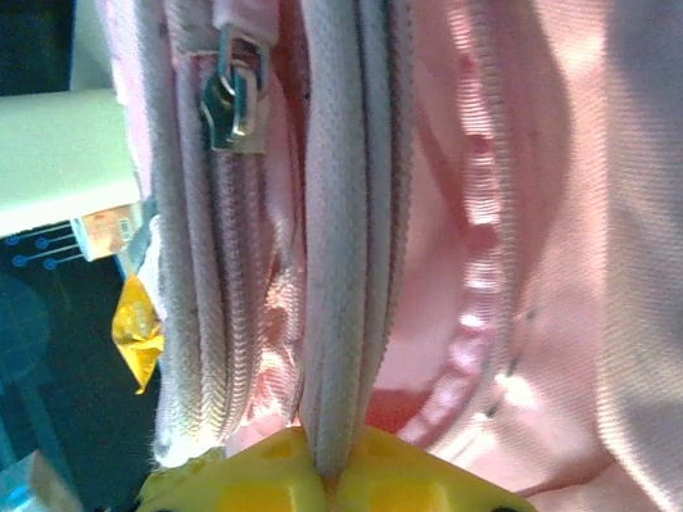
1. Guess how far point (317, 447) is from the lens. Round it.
0.08 metres.
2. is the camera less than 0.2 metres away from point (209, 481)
Yep.
